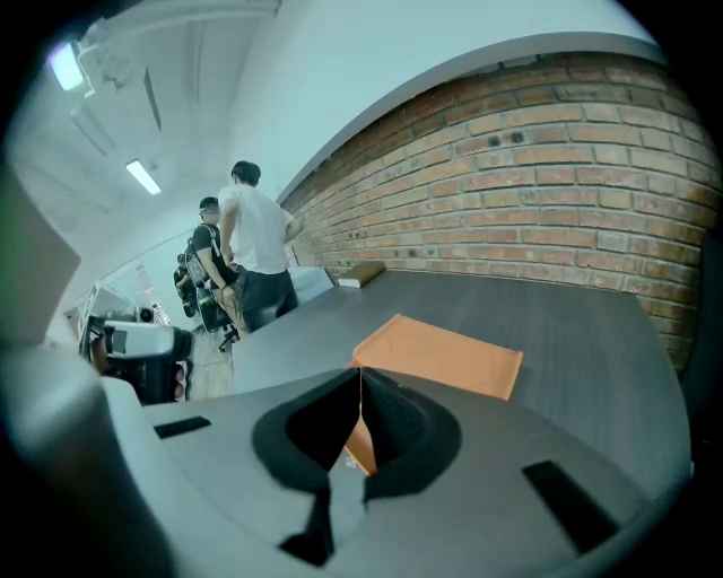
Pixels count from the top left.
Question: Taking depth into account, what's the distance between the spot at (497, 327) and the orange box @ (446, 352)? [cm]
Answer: 19.7 centimeters

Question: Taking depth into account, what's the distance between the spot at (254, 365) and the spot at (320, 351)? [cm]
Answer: 22.6 centimeters

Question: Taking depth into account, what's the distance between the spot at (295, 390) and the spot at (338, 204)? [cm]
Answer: 101.8 centimeters

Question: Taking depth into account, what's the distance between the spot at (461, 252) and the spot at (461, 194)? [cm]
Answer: 20.3 centimeters

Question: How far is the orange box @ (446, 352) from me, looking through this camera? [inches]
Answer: It's about 9.6 inches away.

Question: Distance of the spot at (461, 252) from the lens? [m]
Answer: Approximately 0.568 meters.

